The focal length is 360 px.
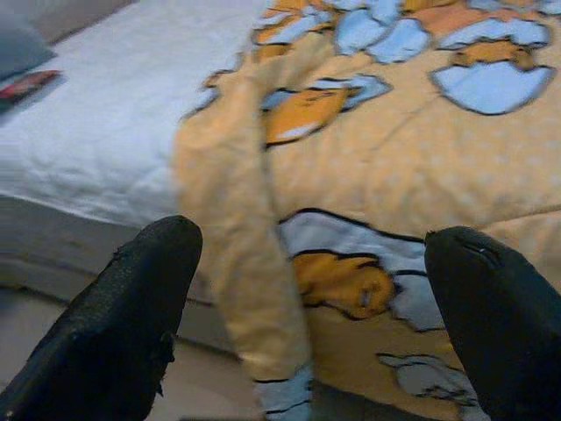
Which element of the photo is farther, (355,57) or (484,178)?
(355,57)

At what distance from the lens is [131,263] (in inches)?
2.81

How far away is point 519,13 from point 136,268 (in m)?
0.708

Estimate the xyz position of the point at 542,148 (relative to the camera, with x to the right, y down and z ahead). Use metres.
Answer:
(0.261, -0.063, 0.360)

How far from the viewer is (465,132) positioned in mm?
397

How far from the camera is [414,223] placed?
382 millimetres

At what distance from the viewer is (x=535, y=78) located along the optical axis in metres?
0.434

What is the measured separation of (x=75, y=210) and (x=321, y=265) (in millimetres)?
458

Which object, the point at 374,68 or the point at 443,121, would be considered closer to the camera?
the point at 443,121

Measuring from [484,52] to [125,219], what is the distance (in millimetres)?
596

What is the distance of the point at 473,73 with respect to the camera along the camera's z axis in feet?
1.535

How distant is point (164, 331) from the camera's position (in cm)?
7.6

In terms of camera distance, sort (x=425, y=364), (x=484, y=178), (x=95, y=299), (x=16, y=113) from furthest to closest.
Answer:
(x=16, y=113) > (x=425, y=364) > (x=484, y=178) > (x=95, y=299)

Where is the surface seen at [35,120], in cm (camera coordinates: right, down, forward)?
(-49.9, -18.2, 71.2)

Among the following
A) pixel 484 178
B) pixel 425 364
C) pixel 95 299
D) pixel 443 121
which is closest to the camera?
pixel 95 299

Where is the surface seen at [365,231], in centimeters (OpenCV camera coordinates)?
(9.1, 2.4, 40.5)

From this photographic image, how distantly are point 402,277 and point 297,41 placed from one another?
0.420m

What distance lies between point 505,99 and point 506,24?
20.6cm

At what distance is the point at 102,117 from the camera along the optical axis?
654mm

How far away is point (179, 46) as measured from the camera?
33.00 inches

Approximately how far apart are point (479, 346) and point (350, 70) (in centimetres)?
52.4

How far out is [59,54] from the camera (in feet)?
3.232

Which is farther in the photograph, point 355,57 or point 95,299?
point 355,57
